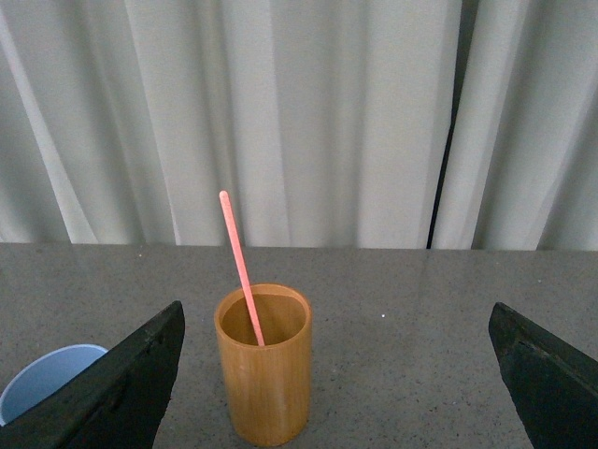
For pixel (512, 340) versus pixel (470, 359), the deeper object is pixel (470, 359).
For pixel (474, 345) versus pixel (115, 47), the deeper object is pixel (115, 47).
For pixel (297, 435) versus pixel (203, 116), the deeper object is pixel (203, 116).
From the lens, pixel (232, 46) is about 48.9 centimetres away.
Measured point to point, pixel (203, 116) and pixel (474, 345) are 47.2 centimetres apart.
The Euclidean distance from pixel (297, 435) to pixel (470, 359) measures 21.6 centimetres.
